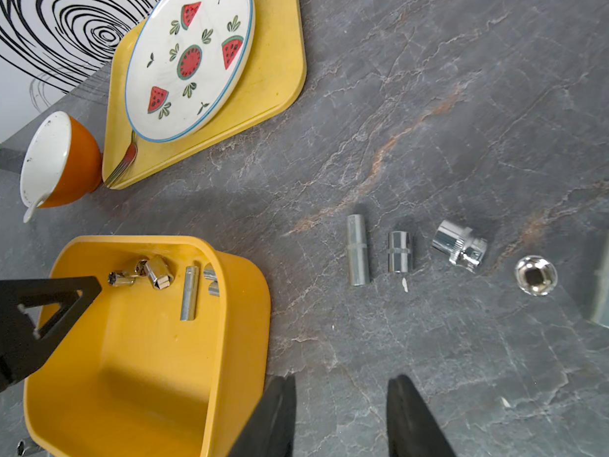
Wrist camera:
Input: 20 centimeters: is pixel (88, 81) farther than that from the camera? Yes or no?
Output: yes
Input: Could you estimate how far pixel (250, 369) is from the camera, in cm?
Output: around 25.4 centimeters
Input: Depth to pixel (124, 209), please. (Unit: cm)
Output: around 43.1 centimeters
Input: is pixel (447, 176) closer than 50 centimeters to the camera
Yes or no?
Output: yes
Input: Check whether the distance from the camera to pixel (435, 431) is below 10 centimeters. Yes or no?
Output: yes
